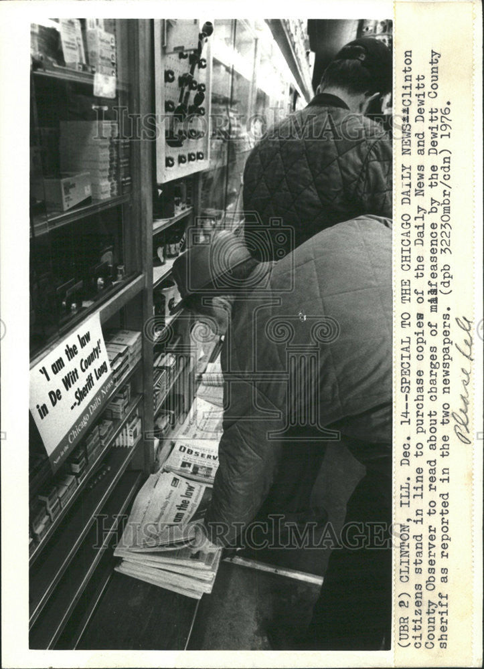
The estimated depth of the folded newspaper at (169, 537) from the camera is 163.3 centimetres.
